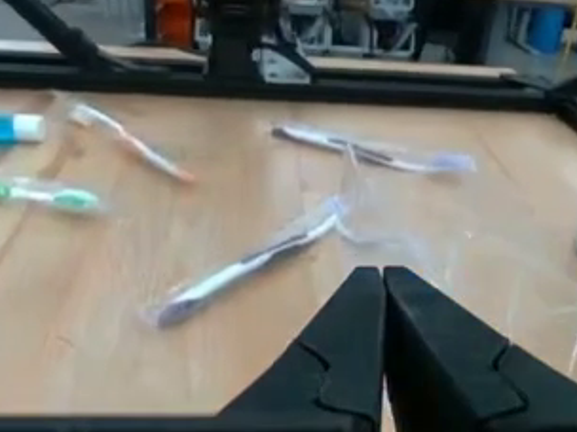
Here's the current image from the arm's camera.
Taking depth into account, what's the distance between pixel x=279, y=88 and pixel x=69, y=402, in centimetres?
43.7 cm.
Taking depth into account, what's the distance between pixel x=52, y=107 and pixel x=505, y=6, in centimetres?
216.5 cm.
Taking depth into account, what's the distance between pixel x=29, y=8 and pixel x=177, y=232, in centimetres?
33.8 cm.
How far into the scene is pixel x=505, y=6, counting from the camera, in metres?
2.331 m.
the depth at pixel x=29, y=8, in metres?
0.602 m.
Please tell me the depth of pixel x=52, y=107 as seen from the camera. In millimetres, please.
600 mm.
